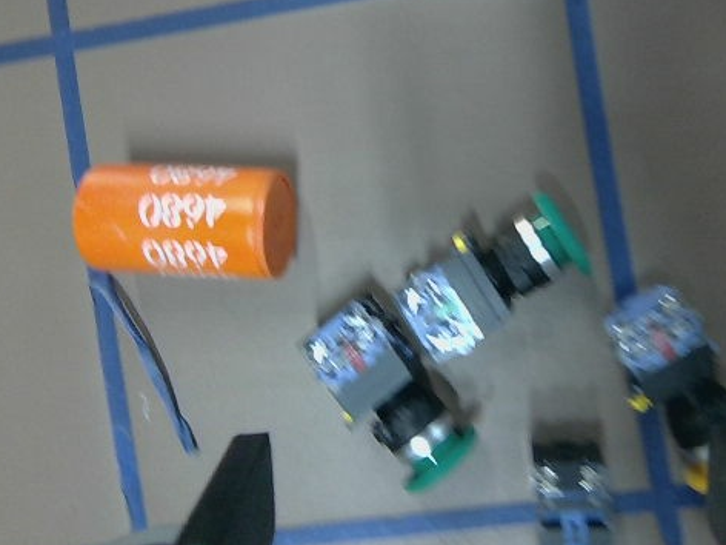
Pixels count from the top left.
how far is the hand from the orange cylinder at the finger tips
(a) 75 millimeters (b) 178 millimeters (c) 116 millimeters
-> b
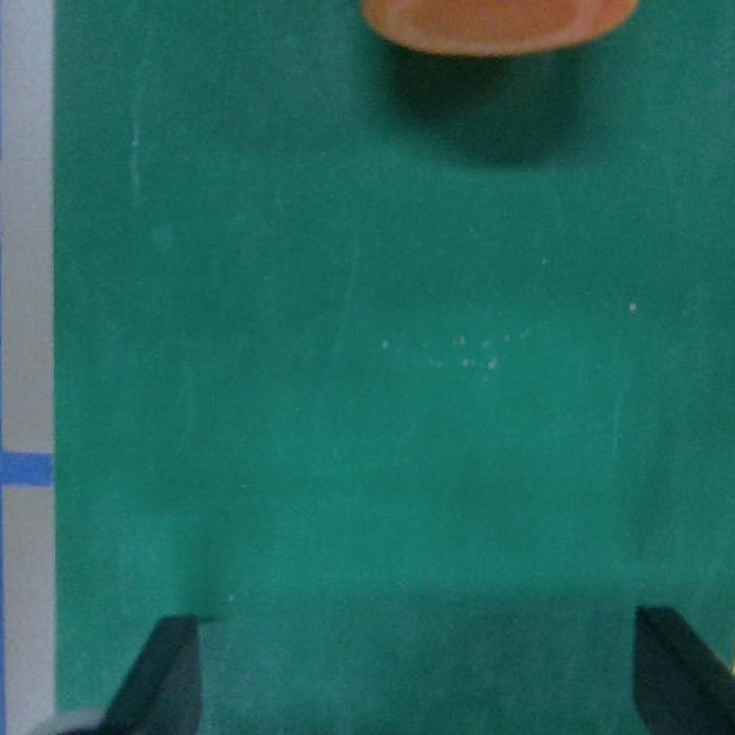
how far is the hand from the orange cylinder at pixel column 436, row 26 at the finger tips
(a) 122 millimeters (b) 76 millimeters (c) 30 millimeters (d) 48 millimeters
-> a
